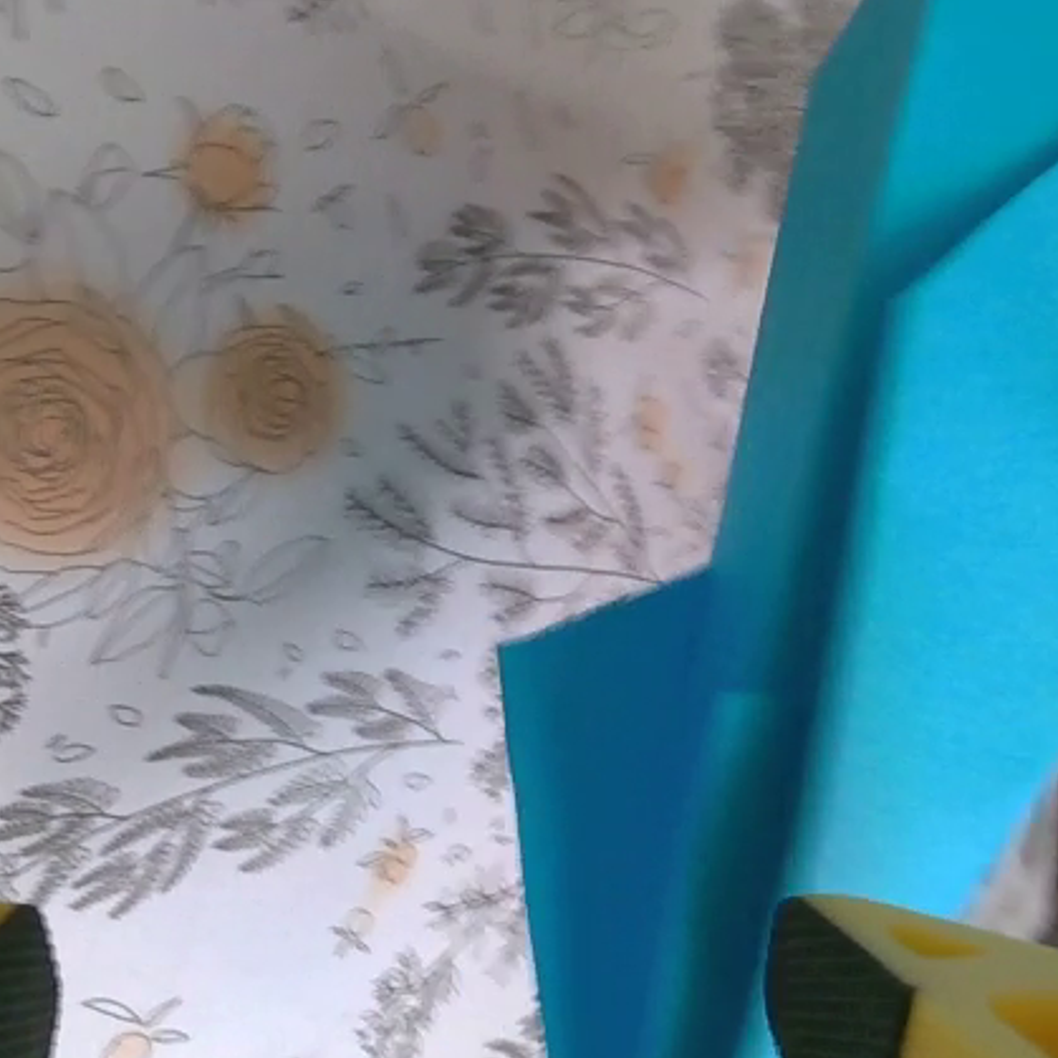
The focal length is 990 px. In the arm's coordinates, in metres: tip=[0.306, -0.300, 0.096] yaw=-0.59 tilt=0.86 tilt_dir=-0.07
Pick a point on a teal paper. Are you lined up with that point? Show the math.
Teal paper: at (935, 587)
Spot straight below the gripper: (40, 787)
Gap right in the picture ≈ 0.046 m
Gap up in the picture ≈ 0.032 m
Picture right, in the arm's axes = (cos(yaw), sin(yaw)) = (cos(-0.59), sin(-0.59)) = (0.831, -0.556)
Picture up, in the arm's axes = (-sin(yaw), cos(yaw)) = (0.556, 0.831)
Move = gap right · picture right + gap up · picture up = 0.046 · (0.831, -0.556) + 0.032 · (0.556, 0.831) = (0.056, 0.001) m
Goal = tip + move = (0.306, -0.300) + (0.056, 0.001) = (0.362, -0.299) m
Length of the move = √(0.056² + 0.001²) = 0.056 m
Lined up (within 0.02 m)? 0.056 ≥ 0.02, so no
